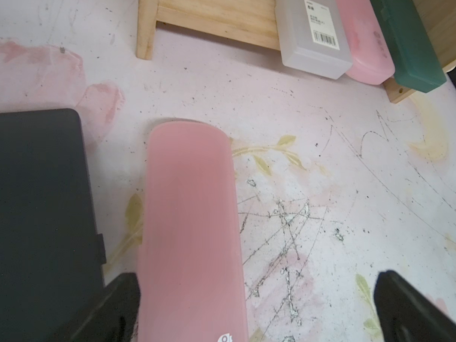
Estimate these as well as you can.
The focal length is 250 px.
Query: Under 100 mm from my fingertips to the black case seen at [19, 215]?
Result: no
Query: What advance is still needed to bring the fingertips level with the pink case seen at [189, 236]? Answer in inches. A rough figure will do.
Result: That'd be 3 in.
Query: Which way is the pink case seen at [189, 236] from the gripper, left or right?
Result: My answer: left.
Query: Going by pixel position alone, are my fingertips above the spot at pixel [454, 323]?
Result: Yes.
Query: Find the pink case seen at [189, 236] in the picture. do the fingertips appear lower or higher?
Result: In the picture, the fingertips appear lower than the pink case seen at [189, 236].
